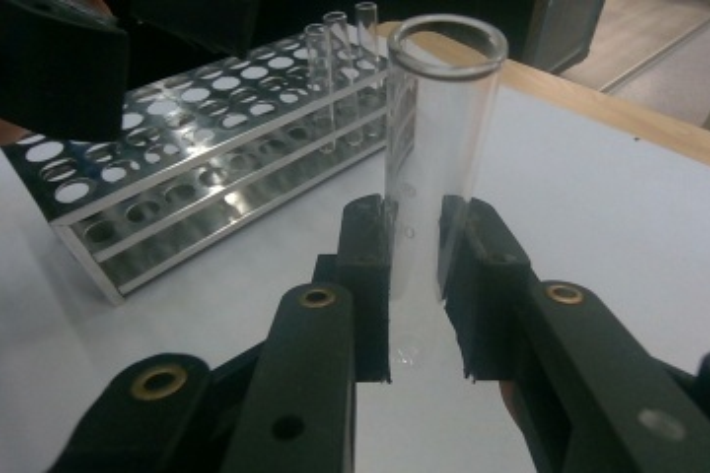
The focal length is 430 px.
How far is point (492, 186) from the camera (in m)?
0.335
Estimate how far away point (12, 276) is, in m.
0.274
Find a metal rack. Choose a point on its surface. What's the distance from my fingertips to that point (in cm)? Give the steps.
Where the fingertips would meet: at (417, 261), depth ≈ 11.2 cm
Metal rack: at (223, 148), depth ≈ 25.4 cm
Ahead = object depth - fingertip depth = 25.4 - 11.2 = 14.2 cm
Right of the fingertips ≈ -10.4 cm
Down from the fingertips ≈ -5.8 cm
Total distance = sqrt(ahead^2 + right^2 + down^2) = sqrt(14.2^2 + (-10.4)^2 + (-5.8)^2) = 18.5 cm
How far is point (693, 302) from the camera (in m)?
0.258
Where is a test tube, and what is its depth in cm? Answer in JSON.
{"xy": [446, 48], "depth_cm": 6.8}
